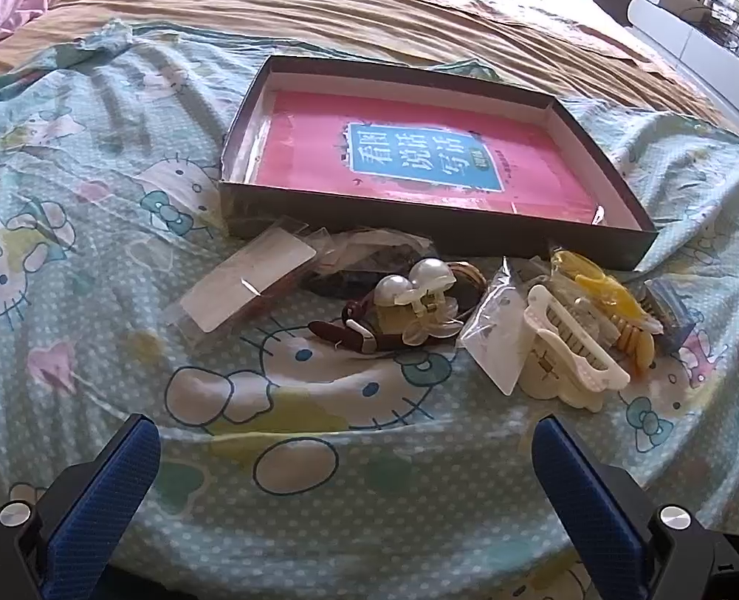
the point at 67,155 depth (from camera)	12.0 in
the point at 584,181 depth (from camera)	14.8 in
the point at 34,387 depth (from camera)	7.3 in
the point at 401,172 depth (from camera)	13.1 in
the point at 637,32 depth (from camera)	68.4 in
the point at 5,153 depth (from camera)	11.5 in
